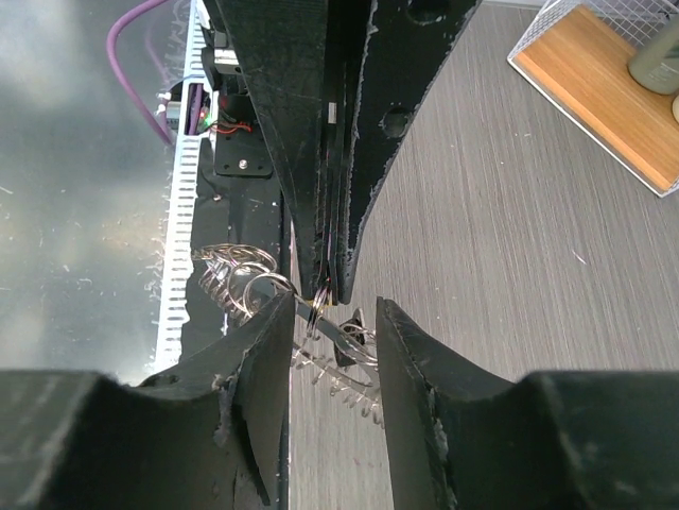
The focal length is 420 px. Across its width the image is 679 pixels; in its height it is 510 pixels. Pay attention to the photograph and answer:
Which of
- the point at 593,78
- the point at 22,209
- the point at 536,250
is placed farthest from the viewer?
the point at 593,78

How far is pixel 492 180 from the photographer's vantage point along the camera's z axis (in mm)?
554

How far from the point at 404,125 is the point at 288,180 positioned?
0.119ft

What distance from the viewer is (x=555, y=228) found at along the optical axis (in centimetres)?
54.4

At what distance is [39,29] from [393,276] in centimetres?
55.1

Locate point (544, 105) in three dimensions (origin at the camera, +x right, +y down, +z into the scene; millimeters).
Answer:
(300, -219, 607)

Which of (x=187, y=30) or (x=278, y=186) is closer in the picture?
(x=278, y=186)

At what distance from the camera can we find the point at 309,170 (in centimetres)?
11.9

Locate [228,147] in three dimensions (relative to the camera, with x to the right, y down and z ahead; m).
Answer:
(-0.137, -0.131, 0.506)

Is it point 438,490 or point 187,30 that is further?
point 187,30

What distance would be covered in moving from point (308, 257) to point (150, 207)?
1.306 feet

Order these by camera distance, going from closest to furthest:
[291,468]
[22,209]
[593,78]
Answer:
1. [291,468]
2. [22,209]
3. [593,78]

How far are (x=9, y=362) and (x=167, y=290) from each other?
0.162 metres

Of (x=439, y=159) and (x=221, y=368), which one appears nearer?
(x=221, y=368)

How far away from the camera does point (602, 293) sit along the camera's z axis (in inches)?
20.60

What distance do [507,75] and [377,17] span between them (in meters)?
0.625

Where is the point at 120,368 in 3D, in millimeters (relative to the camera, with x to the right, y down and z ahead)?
(-225, 116, 420)

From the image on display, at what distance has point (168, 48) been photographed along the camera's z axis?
21.49 inches

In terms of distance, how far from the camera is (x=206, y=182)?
0.493 m

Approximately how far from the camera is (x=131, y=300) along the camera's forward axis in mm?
441

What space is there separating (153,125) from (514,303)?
490 millimetres

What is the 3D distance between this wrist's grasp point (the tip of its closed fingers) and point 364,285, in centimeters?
33.7

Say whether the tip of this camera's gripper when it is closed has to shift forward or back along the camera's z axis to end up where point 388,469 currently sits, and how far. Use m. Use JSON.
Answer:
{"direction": "back", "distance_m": 0.050}

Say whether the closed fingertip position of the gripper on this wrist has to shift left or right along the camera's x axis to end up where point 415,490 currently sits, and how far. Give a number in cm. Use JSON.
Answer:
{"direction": "right", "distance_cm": 1.7}

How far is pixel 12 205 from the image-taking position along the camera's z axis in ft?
1.492

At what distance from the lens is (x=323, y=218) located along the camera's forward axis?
0.132 metres

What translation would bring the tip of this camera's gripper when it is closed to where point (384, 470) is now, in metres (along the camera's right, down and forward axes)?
(0.048, 0.204, 0.276)
